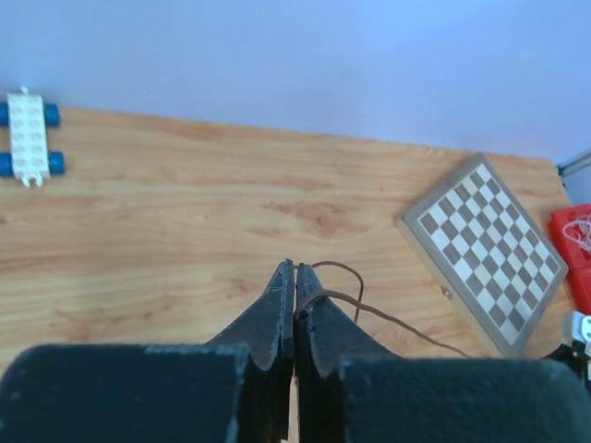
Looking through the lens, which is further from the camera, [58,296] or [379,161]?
[379,161]

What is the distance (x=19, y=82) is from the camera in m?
0.45

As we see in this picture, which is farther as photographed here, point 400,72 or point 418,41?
point 400,72

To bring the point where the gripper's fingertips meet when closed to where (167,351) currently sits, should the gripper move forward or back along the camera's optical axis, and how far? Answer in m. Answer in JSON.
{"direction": "back", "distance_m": 0.115}

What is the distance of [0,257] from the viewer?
40.7cm

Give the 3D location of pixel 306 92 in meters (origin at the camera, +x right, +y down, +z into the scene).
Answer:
(0.015, -0.177, 0.551)

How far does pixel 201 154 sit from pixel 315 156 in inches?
7.13

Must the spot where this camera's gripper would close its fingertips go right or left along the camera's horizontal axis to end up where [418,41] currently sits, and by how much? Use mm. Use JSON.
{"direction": "right", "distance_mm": 154}

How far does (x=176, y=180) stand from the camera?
1.711ft

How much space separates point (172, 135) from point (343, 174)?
0.27 metres

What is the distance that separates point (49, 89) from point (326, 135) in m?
0.39

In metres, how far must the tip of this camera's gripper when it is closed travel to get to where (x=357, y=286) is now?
0.44

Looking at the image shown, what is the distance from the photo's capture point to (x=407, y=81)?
0.57 m

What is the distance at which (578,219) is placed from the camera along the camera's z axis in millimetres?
804

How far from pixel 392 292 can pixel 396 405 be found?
592 millimetres

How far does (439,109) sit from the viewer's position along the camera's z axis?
25.63 inches

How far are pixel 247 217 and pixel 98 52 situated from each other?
257 millimetres

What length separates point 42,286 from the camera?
0.41 meters

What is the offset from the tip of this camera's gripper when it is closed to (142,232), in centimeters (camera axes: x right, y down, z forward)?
(-18.2, -0.6, 32.8)

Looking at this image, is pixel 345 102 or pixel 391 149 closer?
pixel 345 102

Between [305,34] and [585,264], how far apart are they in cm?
69.6

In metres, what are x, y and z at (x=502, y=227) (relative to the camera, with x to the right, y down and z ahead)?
(0.383, 0.011, 0.729)

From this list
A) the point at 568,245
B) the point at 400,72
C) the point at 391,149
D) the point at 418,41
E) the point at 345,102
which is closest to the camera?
the point at 418,41

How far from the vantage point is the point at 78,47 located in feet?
1.37

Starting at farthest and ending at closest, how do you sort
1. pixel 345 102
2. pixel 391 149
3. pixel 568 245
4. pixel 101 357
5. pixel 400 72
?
pixel 568 245
pixel 391 149
pixel 345 102
pixel 400 72
pixel 101 357

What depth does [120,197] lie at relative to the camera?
0.48 metres

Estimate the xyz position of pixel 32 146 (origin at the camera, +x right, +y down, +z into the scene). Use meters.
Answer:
(-0.285, -0.082, 0.433)
